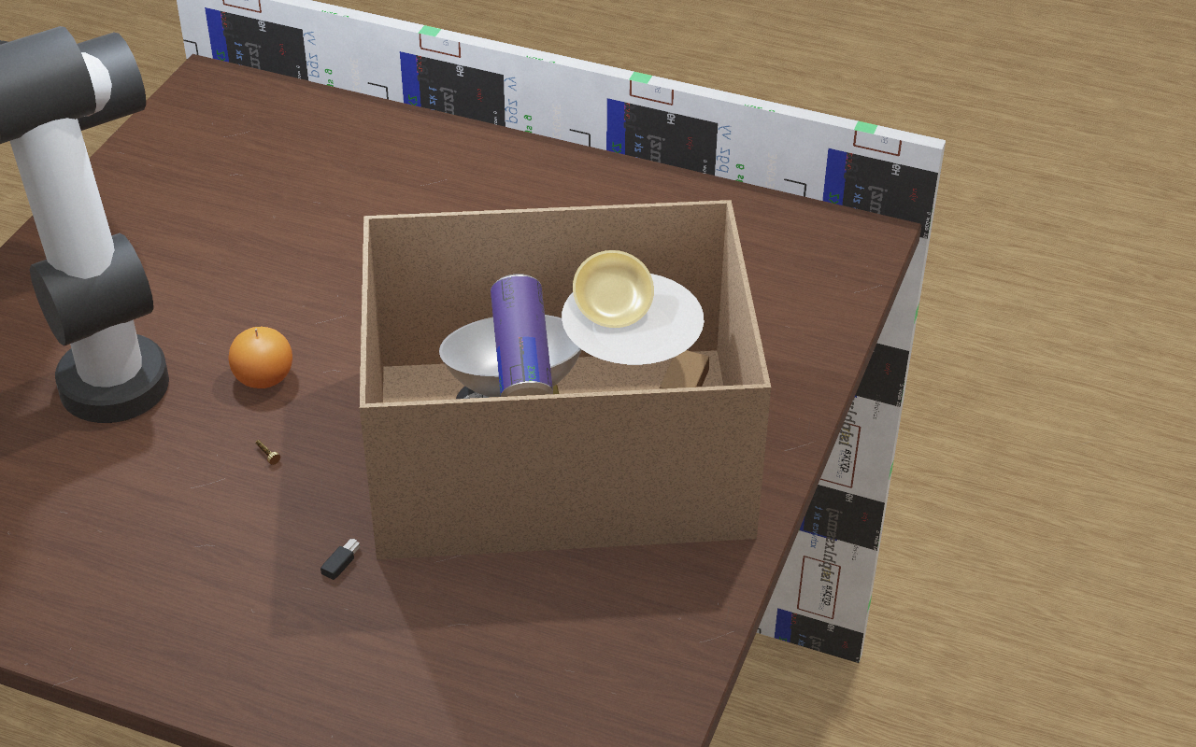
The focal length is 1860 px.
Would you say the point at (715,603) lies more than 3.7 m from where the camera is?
Nope
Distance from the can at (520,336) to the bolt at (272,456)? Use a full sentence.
The direct distance between the bolt at (272,456) and the can at (520,336) works out to 0.35 m.
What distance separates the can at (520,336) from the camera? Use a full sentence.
As far as I can tell, the can at (520,336) is 1.87 m from the camera.
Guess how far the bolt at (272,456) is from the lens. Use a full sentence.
Along the camera's viewing axis, the bolt at (272,456) is 2.03 m out.
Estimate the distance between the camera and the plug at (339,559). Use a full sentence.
From the lens, the plug at (339,559) is about 1.92 m away.
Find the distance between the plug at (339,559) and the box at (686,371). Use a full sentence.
The real-world distance between the plug at (339,559) and the box at (686,371) is approximately 0.43 m.
